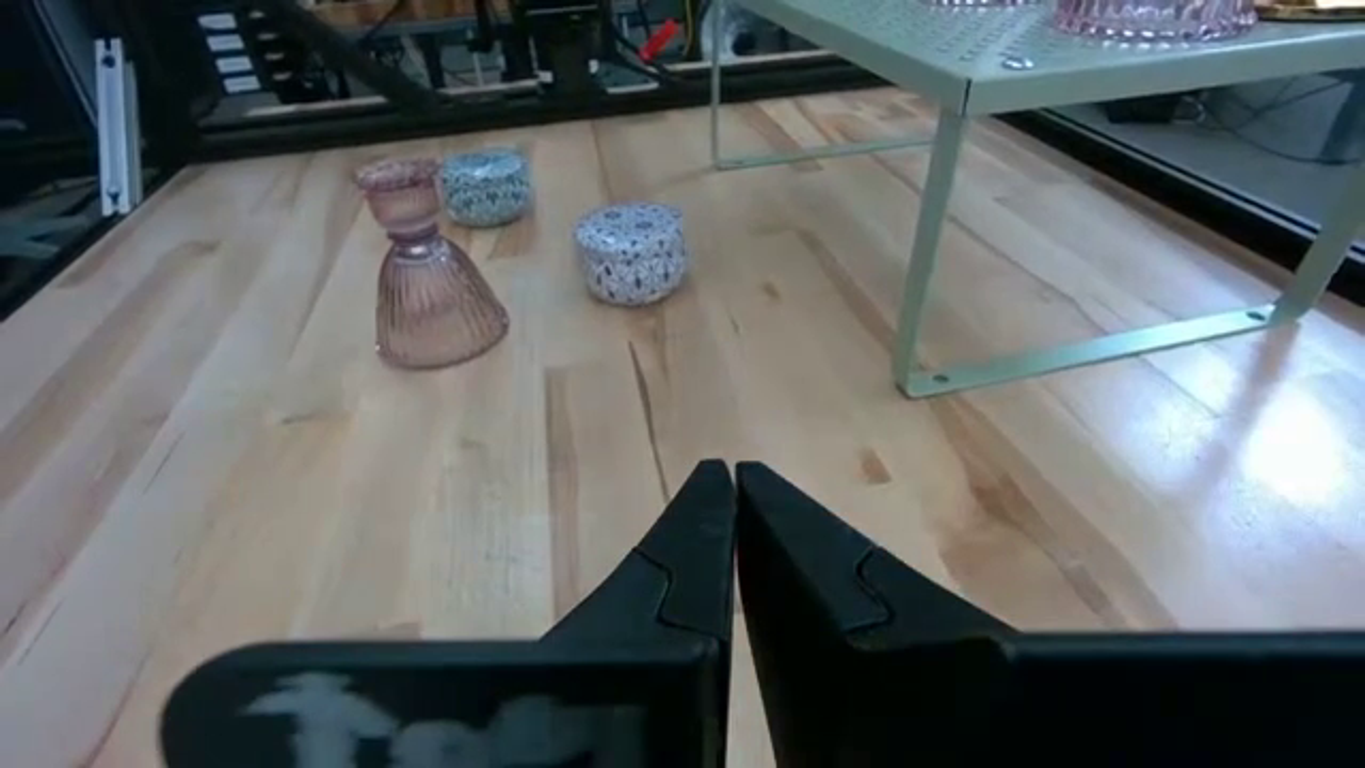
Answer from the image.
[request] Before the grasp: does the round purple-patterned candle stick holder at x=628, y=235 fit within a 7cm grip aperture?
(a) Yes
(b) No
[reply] (a)
